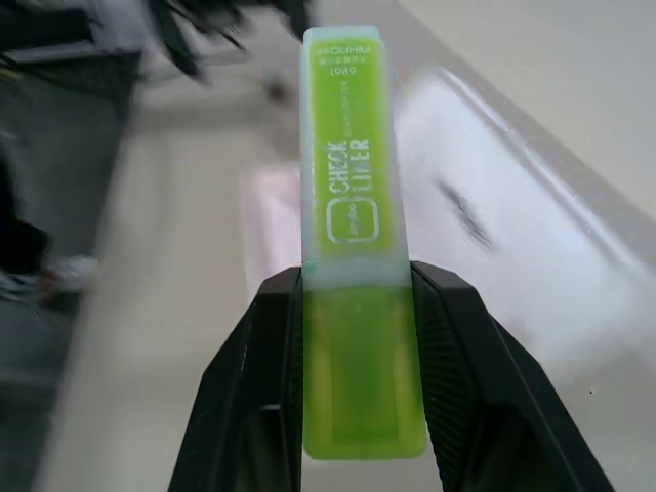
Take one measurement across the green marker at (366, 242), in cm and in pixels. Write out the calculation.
Real size ≈ 2.4 cm
Edge pixels: (303, 243), (406, 242)
Apparent size = √((406 − 303)² + (243 − 242)²) = 103 px
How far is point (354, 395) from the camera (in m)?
0.083
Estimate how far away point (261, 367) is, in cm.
6.3
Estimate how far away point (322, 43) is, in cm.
11.5
